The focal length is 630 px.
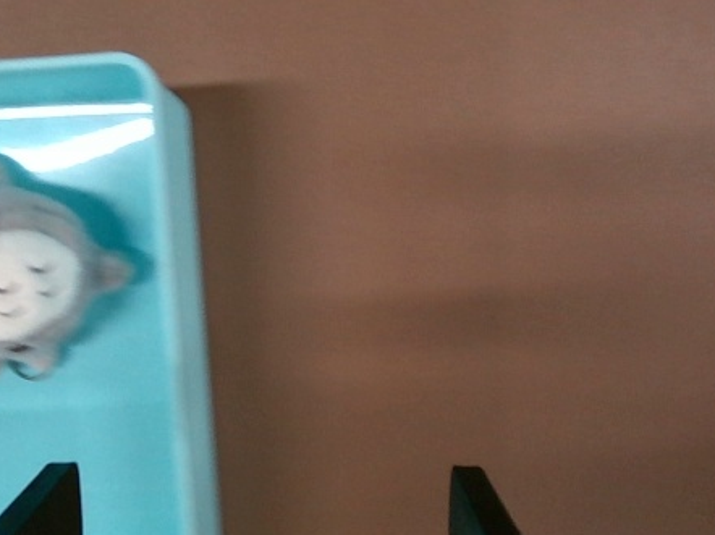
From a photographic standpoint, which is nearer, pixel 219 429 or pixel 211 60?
pixel 211 60

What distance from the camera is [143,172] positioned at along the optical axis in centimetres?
33.6

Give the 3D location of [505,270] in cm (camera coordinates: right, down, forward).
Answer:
(8.2, 0.2, 35.8)

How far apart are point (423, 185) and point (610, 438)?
0.619 feet

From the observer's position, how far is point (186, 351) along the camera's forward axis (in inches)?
11.04

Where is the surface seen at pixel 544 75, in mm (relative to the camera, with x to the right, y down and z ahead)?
(98, -101, 337)

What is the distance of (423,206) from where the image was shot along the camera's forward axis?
348 millimetres

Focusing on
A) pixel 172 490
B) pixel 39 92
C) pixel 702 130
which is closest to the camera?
pixel 39 92

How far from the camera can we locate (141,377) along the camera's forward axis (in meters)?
0.360

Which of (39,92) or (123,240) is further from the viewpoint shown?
(123,240)

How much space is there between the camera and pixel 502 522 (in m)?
0.126

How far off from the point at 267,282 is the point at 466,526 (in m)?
0.233

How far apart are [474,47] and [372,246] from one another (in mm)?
117

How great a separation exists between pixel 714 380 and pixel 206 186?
31.1 centimetres

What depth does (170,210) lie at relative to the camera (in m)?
0.250

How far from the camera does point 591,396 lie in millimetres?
376

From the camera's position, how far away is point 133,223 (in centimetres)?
34.1

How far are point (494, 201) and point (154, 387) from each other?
0.728 ft

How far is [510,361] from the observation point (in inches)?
14.52

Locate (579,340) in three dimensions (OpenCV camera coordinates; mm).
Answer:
(126, 41, 369)

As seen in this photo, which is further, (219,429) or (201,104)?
(219,429)

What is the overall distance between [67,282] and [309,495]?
19.3 cm

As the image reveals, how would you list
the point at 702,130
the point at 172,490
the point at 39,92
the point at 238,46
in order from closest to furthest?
the point at 39,92 → the point at 238,46 → the point at 702,130 → the point at 172,490
